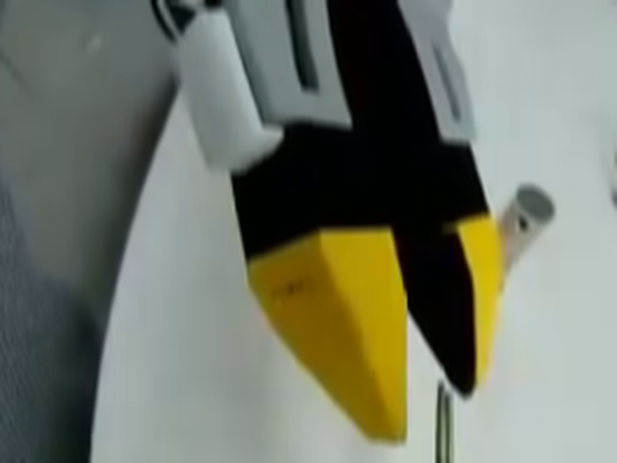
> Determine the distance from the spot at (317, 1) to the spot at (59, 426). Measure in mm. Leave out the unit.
200
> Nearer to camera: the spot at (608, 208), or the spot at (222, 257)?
spot at (222, 257)
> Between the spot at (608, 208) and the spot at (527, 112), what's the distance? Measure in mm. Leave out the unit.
92
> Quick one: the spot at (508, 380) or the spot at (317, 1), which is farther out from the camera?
spot at (508, 380)
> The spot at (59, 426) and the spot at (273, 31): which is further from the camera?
spot at (59, 426)
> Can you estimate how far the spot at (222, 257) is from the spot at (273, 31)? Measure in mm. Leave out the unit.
154
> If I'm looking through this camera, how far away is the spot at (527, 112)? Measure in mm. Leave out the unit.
321
